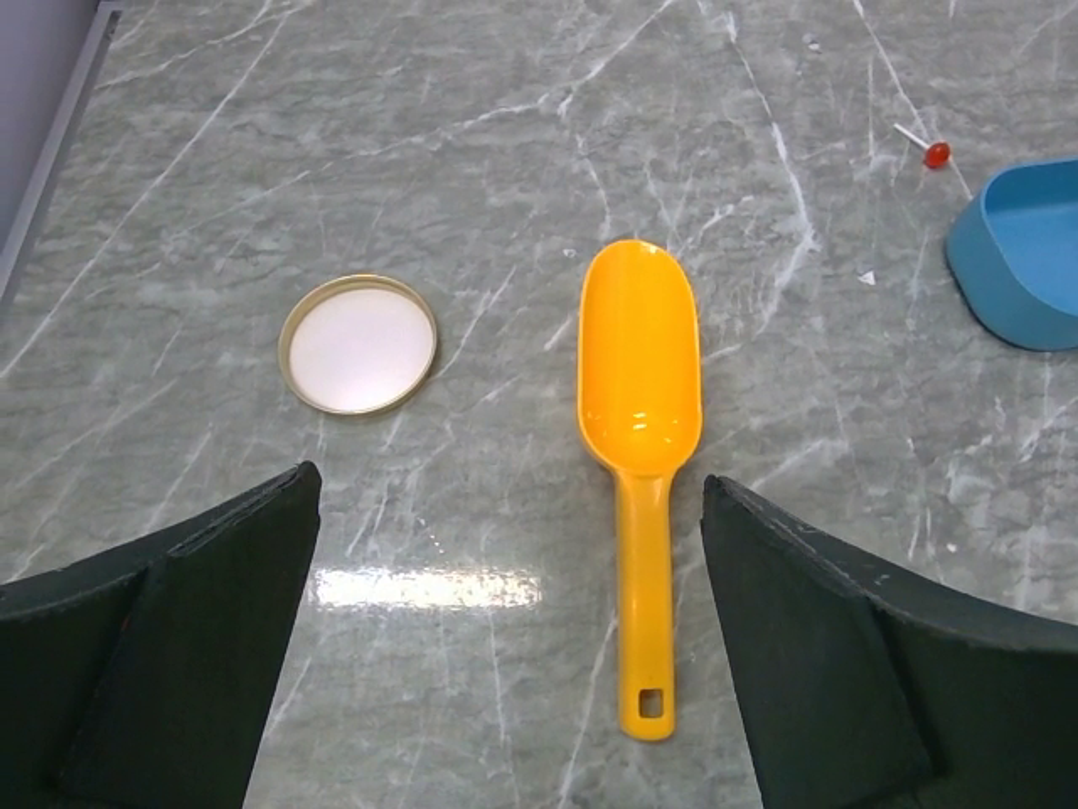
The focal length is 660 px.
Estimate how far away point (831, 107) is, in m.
0.440
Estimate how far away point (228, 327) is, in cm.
37.3
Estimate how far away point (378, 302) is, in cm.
37.6
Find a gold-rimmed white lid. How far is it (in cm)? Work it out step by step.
Location: (357, 346)
Opposite edges: (278, 344), (437, 344)
Apparent size = 437 - 278 = 159 px
Actual size ≈ 8.8 cm
Distance from the camera = focal length × actual size / apparent size = 660 × 8.8 / 159 = 36.5 cm
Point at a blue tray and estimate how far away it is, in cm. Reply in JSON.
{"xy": [1001, 278], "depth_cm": 34.7}
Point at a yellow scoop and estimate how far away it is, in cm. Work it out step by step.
Location: (637, 353)
Opposite edges: (640, 241), (640, 739)
Apparent size = 739 - 241 = 498 px
Actual size ≈ 22.9 cm
Distance from the camera = focal length × actual size / apparent size = 660 × 22.9 / 498 = 30.3 cm
